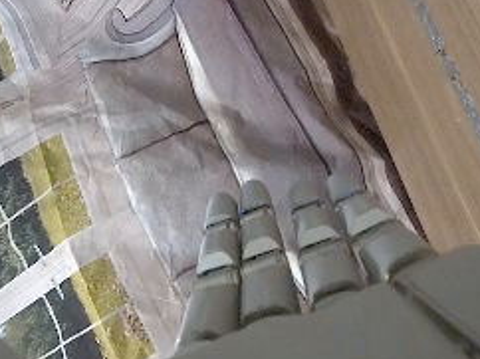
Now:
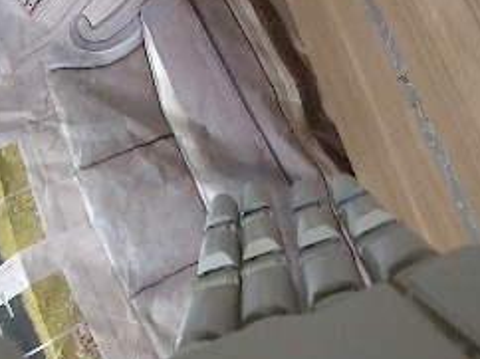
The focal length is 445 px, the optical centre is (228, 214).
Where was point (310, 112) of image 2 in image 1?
[342, 92]
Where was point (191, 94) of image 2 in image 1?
[224, 80]
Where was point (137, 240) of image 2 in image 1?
[177, 224]
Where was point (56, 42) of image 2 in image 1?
[92, 36]
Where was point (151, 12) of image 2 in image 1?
[183, 2]
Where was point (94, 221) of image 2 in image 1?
[136, 206]
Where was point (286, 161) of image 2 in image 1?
[320, 142]
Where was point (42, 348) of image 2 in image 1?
[92, 327]
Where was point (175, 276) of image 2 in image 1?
hidden
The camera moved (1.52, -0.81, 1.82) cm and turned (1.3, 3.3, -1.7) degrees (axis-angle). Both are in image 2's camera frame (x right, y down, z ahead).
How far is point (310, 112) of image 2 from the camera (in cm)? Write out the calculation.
Match in image 1: (342, 92)
Lens distortion: small, but non-square pixels can throw off triangulation
Depth ≈ 63.7 cm
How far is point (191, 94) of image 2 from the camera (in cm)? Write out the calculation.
Match in image 1: (224, 80)
Lens distortion: small, but non-square pixels can throw off triangulation
Depth ≈ 65.0 cm
